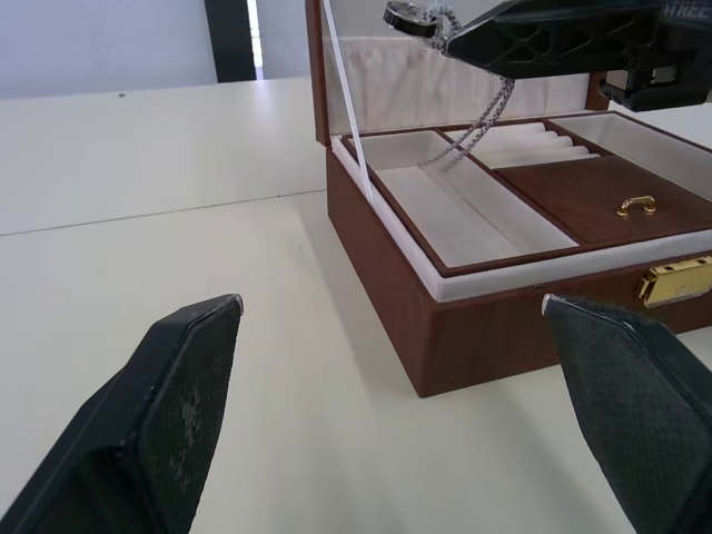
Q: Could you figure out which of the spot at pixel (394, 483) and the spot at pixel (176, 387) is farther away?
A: spot at pixel (394, 483)
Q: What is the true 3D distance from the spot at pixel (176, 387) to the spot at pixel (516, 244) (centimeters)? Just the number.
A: 19.0
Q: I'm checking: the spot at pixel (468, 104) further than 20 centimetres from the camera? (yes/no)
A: yes
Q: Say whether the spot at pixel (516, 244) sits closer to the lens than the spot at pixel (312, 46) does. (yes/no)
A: yes
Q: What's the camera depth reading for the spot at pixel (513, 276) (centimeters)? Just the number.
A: 16.5
